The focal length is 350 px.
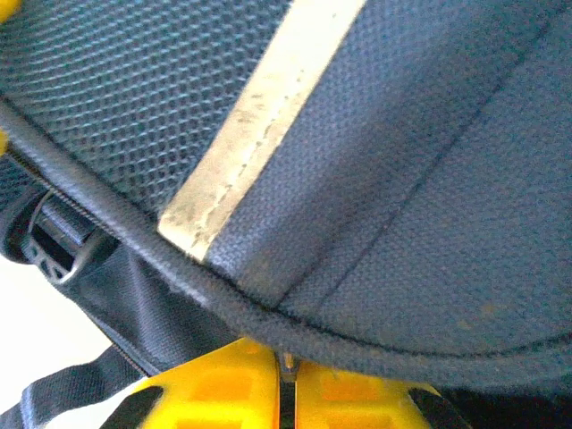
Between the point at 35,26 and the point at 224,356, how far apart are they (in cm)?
7.8

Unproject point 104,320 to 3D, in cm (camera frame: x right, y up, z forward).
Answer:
(-7.3, -4.1, 14.0)

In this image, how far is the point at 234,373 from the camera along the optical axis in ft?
0.230

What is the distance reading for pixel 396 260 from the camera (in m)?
0.061

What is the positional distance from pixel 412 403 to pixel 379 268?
23 mm

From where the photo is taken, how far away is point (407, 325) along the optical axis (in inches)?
2.39

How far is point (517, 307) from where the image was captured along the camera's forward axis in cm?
5.8

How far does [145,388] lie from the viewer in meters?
0.064

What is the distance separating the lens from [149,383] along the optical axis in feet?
0.215

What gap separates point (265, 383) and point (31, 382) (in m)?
0.169

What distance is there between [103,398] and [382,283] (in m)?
0.159

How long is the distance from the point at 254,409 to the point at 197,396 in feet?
0.038

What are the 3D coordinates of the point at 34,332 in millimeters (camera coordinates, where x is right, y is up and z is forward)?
(-131, -60, 181)

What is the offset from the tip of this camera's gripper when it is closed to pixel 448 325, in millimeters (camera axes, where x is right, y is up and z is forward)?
(27, 17, -33)

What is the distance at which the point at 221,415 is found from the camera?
0.190 feet

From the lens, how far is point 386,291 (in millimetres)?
61

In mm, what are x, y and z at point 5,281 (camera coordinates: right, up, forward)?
(-155, -35, 193)

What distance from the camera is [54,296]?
18.0 centimetres
